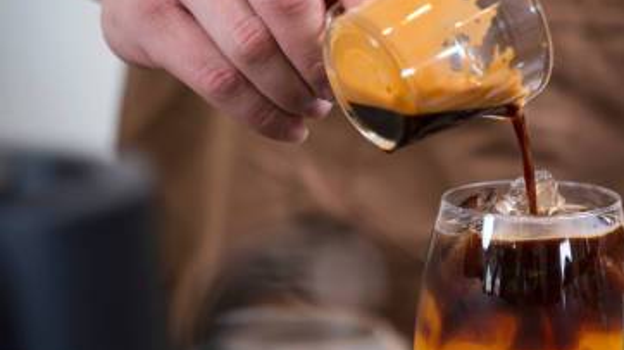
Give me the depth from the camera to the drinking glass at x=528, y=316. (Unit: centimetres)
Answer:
Estimated at 87.6 centimetres.
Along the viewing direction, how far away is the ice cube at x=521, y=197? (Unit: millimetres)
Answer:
Around 907 millimetres.
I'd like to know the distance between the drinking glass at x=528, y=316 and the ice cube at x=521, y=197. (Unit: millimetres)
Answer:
Straight line: 54 millimetres.
